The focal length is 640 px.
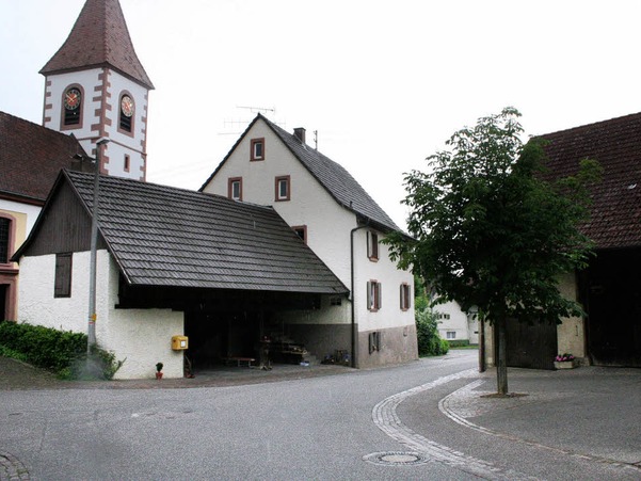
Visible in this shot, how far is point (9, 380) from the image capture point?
17.0 meters

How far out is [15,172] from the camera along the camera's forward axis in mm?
29754

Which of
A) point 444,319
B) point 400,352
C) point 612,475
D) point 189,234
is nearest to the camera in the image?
point 612,475

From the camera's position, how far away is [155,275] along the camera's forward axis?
19120 millimetres

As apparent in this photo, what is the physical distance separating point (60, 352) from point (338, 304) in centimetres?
1283

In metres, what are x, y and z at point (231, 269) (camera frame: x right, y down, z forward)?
(-3.14, 1.02, 22.77)

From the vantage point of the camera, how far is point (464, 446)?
9126mm

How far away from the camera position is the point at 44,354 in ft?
62.1

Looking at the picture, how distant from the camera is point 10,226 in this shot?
2855 cm

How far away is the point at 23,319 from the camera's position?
2180 cm

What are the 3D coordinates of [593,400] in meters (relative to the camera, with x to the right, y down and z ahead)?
(5.51, 3.23, 12.96)

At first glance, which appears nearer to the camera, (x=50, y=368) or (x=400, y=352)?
(x=50, y=368)

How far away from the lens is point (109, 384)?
676 inches

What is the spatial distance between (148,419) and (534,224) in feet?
28.0

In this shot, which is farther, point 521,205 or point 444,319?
point 444,319

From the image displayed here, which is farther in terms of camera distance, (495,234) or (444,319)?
(444,319)

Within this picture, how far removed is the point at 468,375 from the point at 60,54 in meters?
36.9

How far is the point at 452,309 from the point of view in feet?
231

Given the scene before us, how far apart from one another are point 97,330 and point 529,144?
13.1 metres

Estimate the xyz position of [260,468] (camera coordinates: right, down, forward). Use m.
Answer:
(-0.72, 2.75, 7.72)

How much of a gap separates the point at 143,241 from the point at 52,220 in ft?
12.3

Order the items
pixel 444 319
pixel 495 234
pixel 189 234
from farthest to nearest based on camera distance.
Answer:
pixel 444 319
pixel 189 234
pixel 495 234

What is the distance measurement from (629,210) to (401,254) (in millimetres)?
8168
